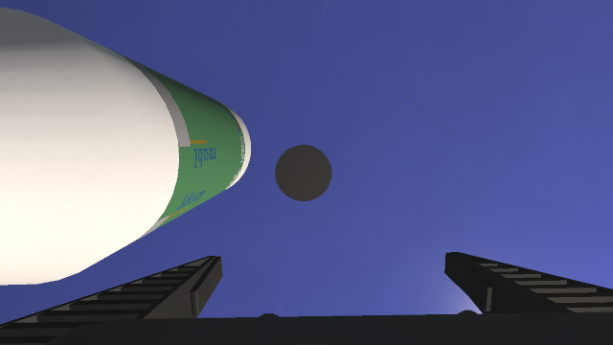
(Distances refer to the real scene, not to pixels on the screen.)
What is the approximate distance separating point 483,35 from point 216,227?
0.197 meters

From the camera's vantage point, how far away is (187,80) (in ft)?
0.493

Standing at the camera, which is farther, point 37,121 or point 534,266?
point 534,266

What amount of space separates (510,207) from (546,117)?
58 mm

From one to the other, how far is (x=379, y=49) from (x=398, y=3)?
0.089ft

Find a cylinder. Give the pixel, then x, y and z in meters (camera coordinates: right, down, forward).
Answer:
[303,172], at (-0.002, 0.000, 0.129)

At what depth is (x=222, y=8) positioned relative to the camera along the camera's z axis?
0.478 ft

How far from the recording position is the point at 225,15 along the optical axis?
146 millimetres

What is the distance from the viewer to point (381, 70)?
14.9 centimetres

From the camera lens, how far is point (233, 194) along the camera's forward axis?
0.518 ft

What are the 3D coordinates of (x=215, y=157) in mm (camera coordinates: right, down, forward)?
(-34, -6, 94)

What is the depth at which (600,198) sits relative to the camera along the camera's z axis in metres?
0.158

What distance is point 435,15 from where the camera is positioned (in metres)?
0.146

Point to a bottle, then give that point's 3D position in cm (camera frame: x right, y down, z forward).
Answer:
(98, 149), at (-3.8, -0.4, 4.6)

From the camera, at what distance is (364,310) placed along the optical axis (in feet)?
0.546

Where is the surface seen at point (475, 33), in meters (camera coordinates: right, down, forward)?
(0.098, -0.081, 0.147)

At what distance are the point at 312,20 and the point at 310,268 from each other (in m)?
0.151

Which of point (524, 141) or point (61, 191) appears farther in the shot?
point (524, 141)
